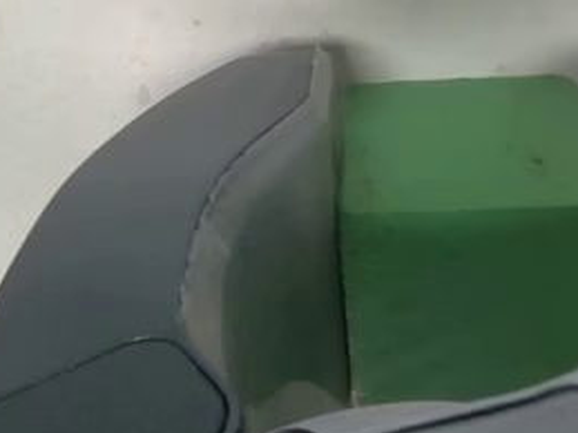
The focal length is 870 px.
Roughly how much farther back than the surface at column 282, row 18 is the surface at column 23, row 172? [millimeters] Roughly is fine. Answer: Approximately 24 millimetres
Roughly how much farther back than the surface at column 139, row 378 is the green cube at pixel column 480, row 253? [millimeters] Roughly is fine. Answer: Approximately 42 millimetres
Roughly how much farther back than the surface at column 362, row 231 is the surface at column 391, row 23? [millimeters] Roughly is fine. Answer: Approximately 28 millimetres
